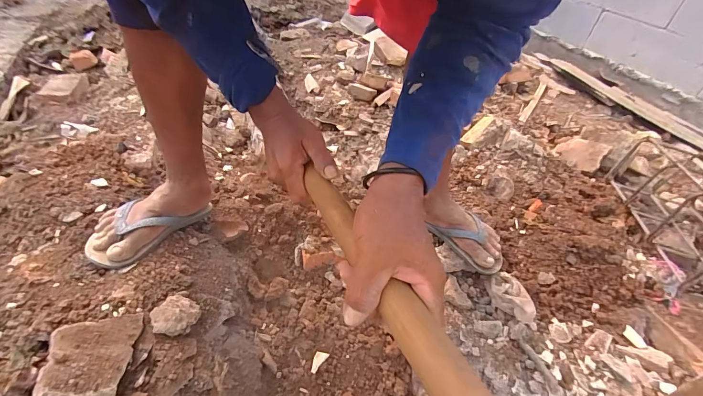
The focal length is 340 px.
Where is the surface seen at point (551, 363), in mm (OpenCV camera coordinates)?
(391, 323, 665)

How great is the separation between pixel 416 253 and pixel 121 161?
808mm

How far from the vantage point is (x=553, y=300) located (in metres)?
0.75

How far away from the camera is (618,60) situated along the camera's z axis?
6.447 feet

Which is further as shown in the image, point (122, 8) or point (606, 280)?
point (606, 280)

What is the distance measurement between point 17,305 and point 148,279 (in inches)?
6.71

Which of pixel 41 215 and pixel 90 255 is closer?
pixel 90 255

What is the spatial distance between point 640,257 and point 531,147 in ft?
1.32

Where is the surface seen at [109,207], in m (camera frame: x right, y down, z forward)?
(-0.494, 0.020, 0.694)

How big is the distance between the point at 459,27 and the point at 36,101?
1.63m

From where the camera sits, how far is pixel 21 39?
1.66m

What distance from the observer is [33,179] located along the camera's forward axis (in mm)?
730

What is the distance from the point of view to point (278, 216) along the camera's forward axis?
85.7 centimetres

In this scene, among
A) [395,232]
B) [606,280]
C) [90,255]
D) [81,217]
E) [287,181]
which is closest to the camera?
[395,232]

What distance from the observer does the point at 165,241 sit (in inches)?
26.77

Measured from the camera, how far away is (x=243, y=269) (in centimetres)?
77.9

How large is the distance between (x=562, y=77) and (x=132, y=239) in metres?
1.85

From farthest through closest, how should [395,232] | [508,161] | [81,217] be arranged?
1. [508,161]
2. [81,217]
3. [395,232]

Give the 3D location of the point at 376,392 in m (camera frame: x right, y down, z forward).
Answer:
(0.054, 0.424, 0.743)

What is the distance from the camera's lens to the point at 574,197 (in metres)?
0.96

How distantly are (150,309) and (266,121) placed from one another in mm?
387

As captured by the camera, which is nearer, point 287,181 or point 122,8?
point 287,181

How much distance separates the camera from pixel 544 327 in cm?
72.6
